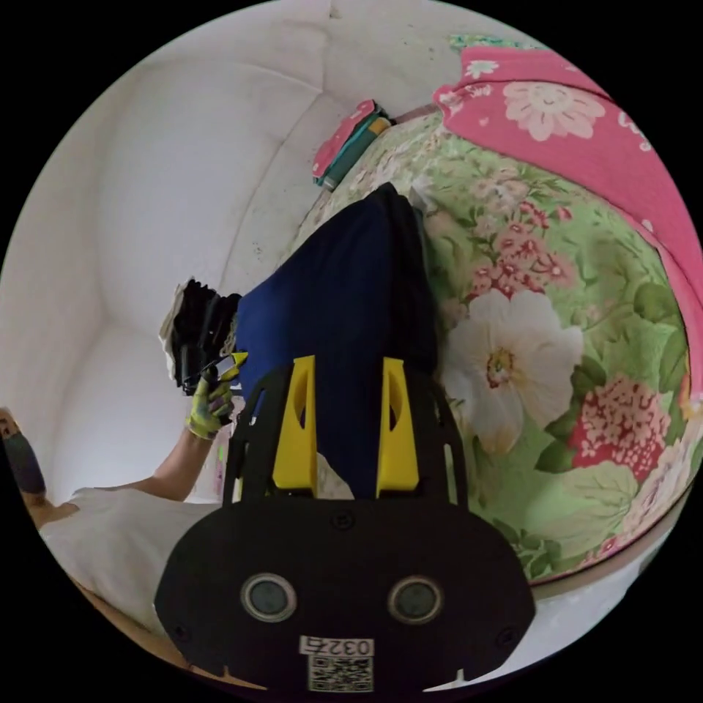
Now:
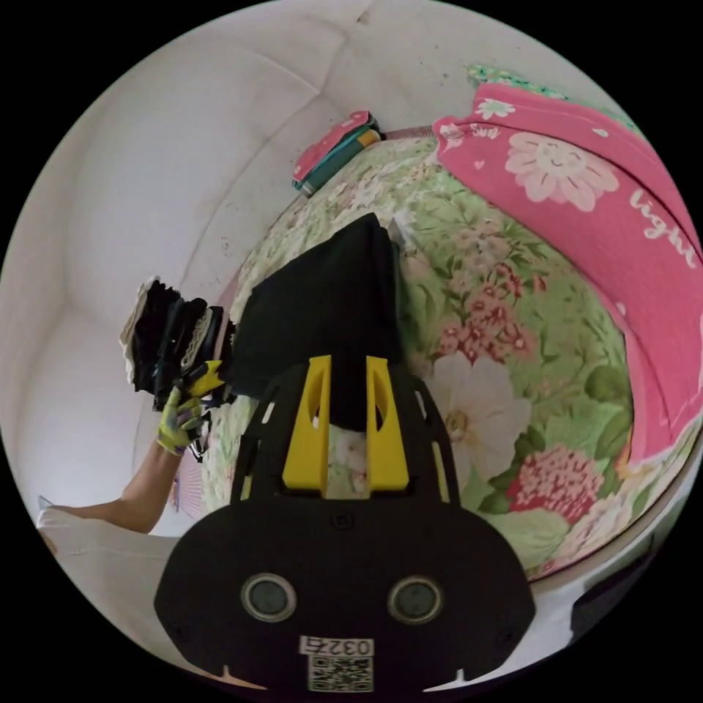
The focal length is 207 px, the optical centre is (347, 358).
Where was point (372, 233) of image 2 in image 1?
[390, 202]
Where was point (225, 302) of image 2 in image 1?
hidden
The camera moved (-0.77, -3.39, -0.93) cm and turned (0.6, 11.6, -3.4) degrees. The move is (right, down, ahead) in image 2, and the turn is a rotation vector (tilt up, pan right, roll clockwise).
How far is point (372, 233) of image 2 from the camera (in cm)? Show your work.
In image 1: (390, 202)
Lens distortion: too large to triangulate
Estimated depth ≈ 20.7 cm
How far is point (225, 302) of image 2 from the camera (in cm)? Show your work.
In image 1: hidden, so can't triangulate
Estimated depth ≈ 101.0 cm
